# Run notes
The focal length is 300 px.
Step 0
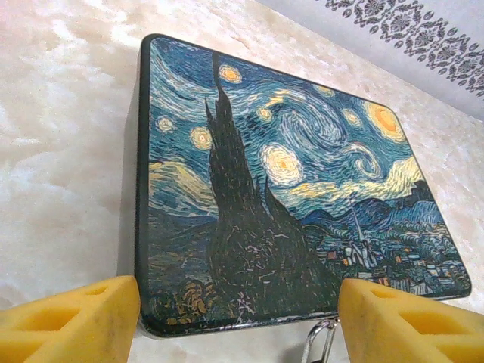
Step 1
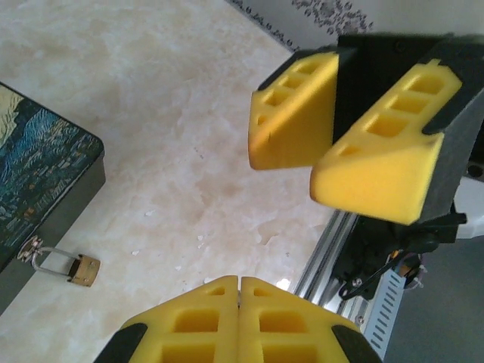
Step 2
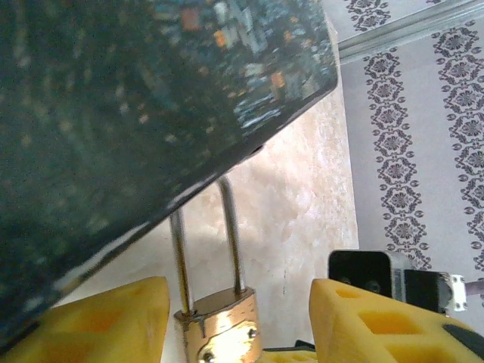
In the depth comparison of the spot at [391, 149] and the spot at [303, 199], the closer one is the spot at [303, 199].
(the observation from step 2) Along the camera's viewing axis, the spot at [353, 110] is 26.2 inches out.
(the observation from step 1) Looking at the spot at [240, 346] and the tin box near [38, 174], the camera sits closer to the spot at [240, 346].
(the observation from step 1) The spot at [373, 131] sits 4.1 inches from the camera.
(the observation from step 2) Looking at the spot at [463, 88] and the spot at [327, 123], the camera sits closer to the spot at [327, 123].
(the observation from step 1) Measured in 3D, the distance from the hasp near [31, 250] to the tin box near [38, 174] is 2.8 inches.
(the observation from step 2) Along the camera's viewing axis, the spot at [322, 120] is 17.7 inches out.
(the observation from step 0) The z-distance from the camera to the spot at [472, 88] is 23.3 inches.
